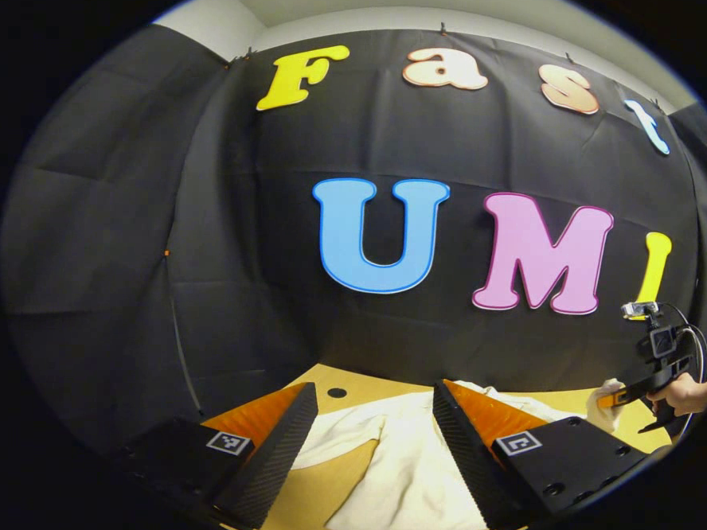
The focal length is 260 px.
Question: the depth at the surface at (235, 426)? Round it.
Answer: about 3 in

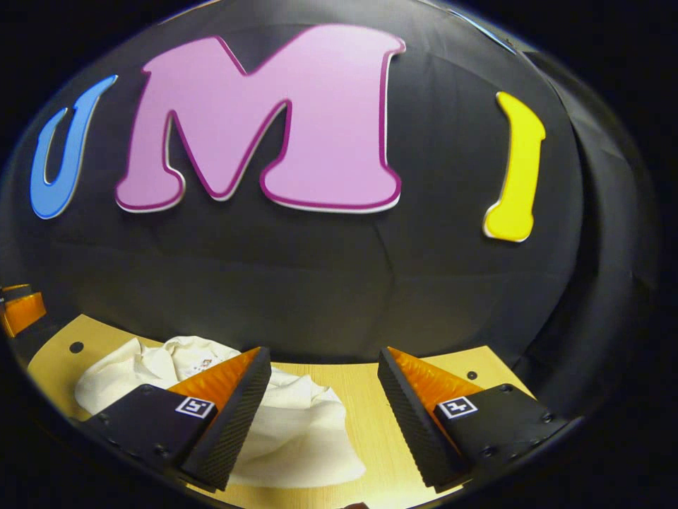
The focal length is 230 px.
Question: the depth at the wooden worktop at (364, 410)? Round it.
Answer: about 11 in

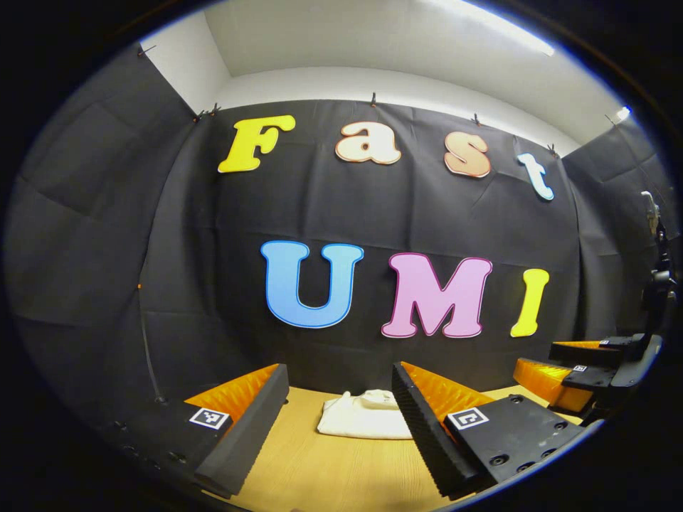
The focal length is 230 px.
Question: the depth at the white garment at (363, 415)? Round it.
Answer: about 22 in

